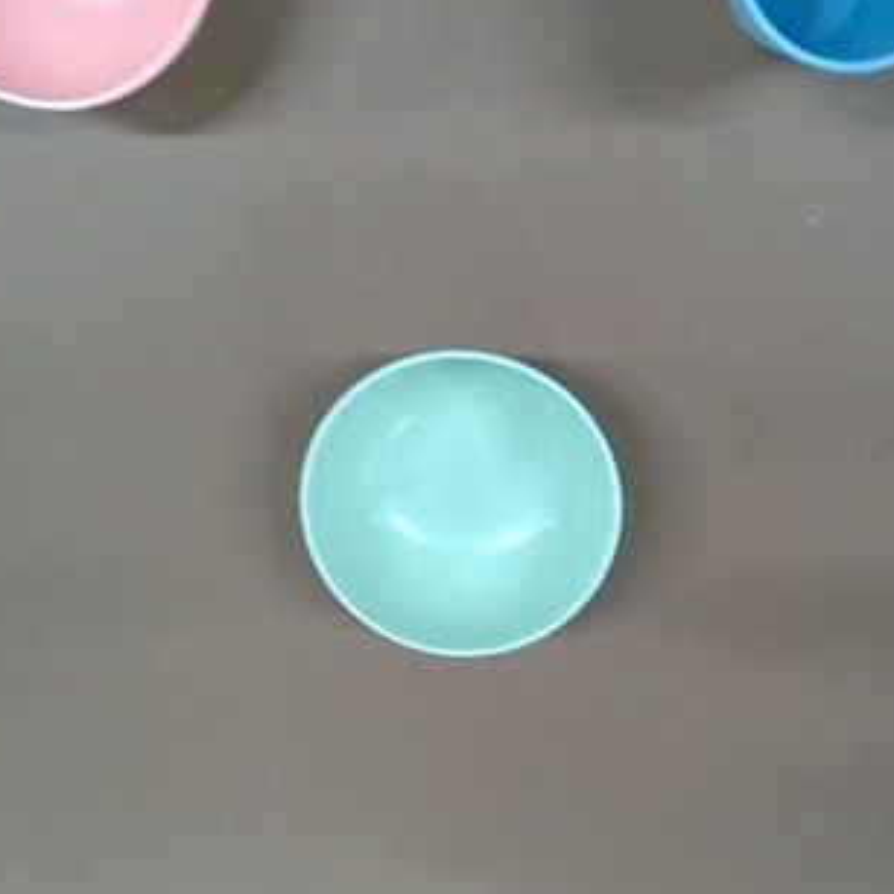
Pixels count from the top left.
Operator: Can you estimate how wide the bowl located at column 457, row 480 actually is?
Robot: Roughly 0.138 m
